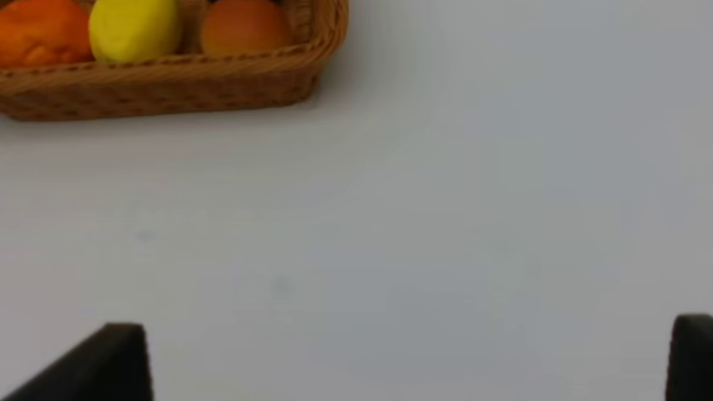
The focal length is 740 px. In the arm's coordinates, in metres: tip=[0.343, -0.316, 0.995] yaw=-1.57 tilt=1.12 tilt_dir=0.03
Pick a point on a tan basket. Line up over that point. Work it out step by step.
Tan basket: at (170, 81)
Where the gripper would land: below the picture
Offset right in the picture ≈ -0.147 m
Offset up in the picture ≈ 0.309 m
Picture right, in the arm's axes = (cos(yaw), sin(yaw)) = (cos(-1.57), sin(-1.57)) = (0.001, -1.000)
Picture up, in the arm's axes = (-sin(yaw), cos(yaw)) = (1.000, 0.001)
Move = offset right × picture right + offset up × picture up = -0.147 × (0.001, -1.000) + 0.309 × (1.000, 0.001) = (0.309, 0.147) m
Goal = tip + move = (0.343, -0.316) + (0.309, 0.147) = (0.652, -0.169) m
Length of the move = √(0.309² + 0.147²) = 0.342 m
Lined up before moving (within 0.02 m)? 0.342 ≥ 0.02, so no
